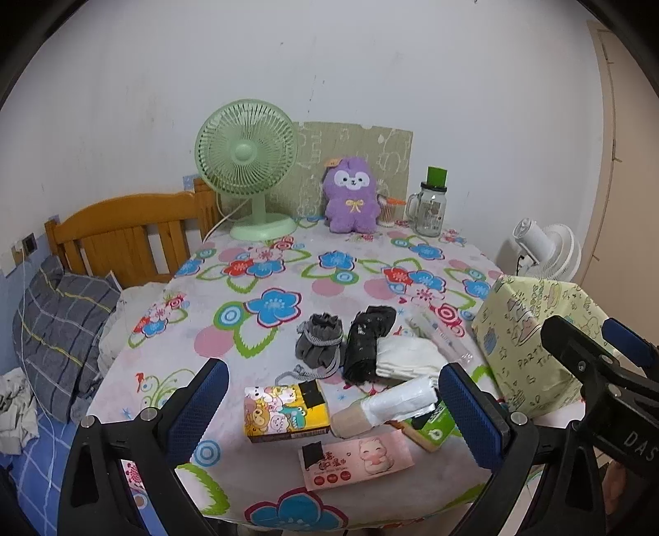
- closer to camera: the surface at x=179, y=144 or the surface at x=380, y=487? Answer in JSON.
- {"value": "surface at x=380, y=487"}
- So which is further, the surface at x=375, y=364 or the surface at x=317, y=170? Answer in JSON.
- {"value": "surface at x=317, y=170"}
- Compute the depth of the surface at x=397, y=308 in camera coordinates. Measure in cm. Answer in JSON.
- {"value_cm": 37.0}
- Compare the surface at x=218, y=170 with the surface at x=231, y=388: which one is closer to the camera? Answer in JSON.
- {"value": "surface at x=231, y=388"}
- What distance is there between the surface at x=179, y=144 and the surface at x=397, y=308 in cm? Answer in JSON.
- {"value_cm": 74.5}
